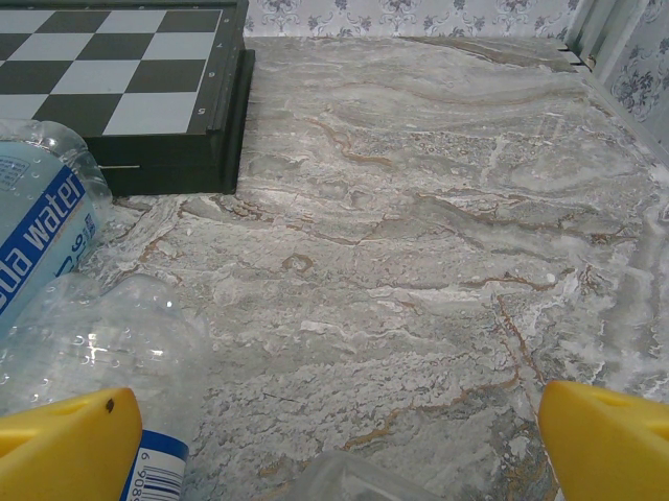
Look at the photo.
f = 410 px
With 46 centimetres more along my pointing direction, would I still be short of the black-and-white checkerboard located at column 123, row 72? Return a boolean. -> false
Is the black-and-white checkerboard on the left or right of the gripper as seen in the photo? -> Should be left.
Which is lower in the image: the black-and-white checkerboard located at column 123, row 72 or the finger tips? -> In the image, the finger tips appear lower than the black-and-white checkerboard located at column 123, row 72.
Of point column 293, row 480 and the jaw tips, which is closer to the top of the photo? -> The jaw tips are nearer the top of the photo than point column 293, row 480.
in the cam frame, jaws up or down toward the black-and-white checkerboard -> Needs to go up.
